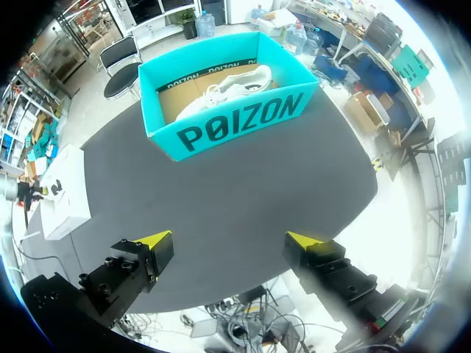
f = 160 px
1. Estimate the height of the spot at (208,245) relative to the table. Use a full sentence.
The spot at (208,245) is 0.0 centimetres above the table.
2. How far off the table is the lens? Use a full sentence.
The lens's height over the table is 38.5 centimetres.
